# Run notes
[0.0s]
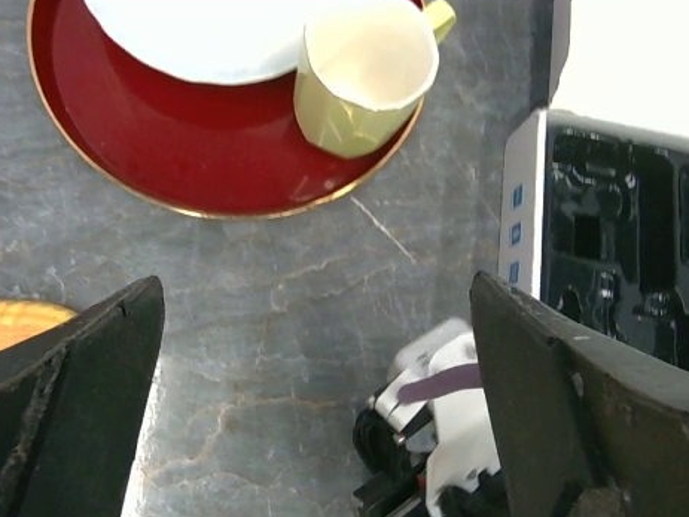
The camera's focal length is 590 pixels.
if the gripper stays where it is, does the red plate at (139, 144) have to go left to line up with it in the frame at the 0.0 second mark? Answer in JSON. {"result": false}
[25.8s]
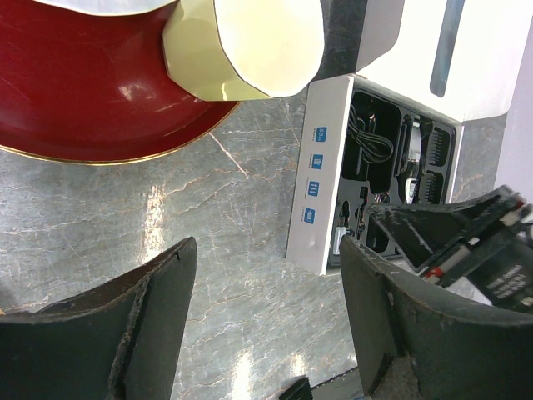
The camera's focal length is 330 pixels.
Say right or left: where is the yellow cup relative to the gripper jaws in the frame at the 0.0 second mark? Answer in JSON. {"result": "right"}
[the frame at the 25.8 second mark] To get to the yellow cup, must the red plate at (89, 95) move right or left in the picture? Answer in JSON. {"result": "right"}
